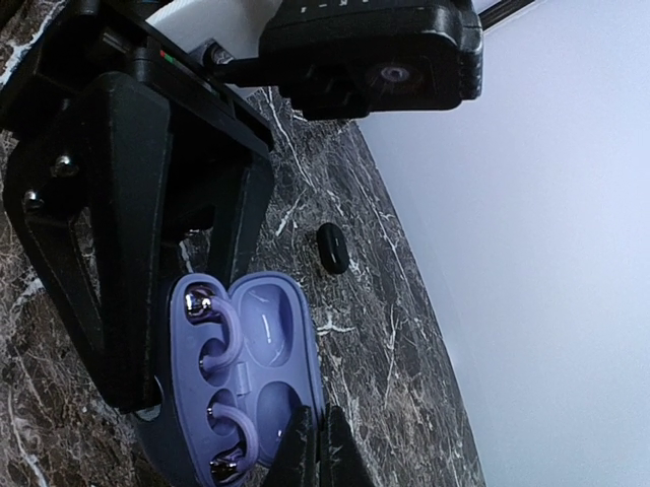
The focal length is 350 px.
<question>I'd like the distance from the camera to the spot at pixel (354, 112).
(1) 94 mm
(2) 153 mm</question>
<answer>1</answer>
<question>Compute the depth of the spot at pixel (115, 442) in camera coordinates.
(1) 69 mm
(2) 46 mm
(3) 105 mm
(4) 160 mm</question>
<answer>4</answer>
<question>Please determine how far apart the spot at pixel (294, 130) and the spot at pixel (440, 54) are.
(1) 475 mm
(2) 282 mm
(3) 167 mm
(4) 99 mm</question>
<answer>1</answer>
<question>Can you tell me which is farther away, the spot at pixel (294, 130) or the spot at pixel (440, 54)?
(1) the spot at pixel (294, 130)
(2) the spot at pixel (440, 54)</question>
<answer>1</answer>
